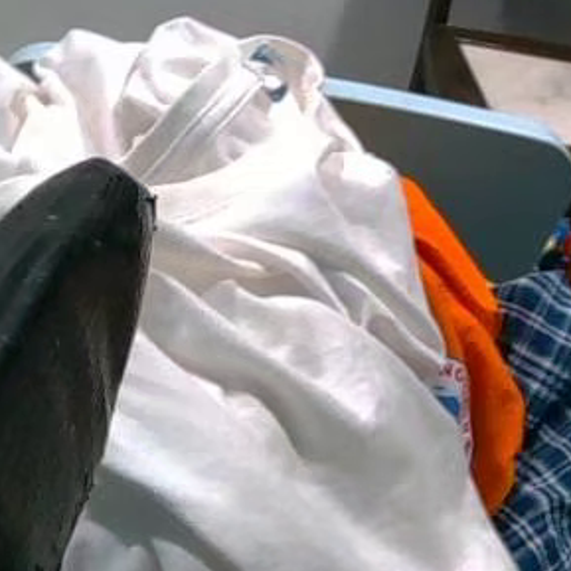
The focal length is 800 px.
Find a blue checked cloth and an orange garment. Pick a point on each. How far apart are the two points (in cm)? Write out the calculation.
Blue checked cloth: at (570, 366), depth: about 37.4 cm
Orange garment: at (459, 297), depth: about 37.9 cm
Difference across the image: about 6.0 cm
Depth difference = 37.9 - 37.4 = 0.5 cm
Distance = sqrt(difference across the image^2 + depth difference^2) = sqrt(6.0^2 + 0.5^2) = 6.0 cm
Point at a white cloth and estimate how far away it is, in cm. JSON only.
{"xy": [285, 490], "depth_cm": 20.5}
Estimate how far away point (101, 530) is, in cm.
19.5
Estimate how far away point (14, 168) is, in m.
0.305
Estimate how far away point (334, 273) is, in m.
0.284
